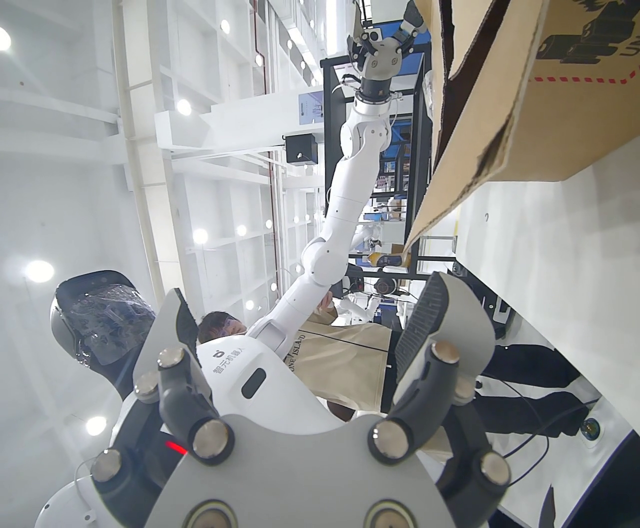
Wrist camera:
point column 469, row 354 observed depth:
8.0 cm
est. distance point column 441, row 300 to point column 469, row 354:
2.0 cm
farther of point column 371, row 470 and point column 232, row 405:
point column 232, row 405
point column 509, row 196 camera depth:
41.4 cm
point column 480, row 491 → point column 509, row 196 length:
50.8 cm
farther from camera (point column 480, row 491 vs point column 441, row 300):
point column 441, row 300
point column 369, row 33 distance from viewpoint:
38.3 cm
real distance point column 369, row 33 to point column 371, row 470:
56.1 cm
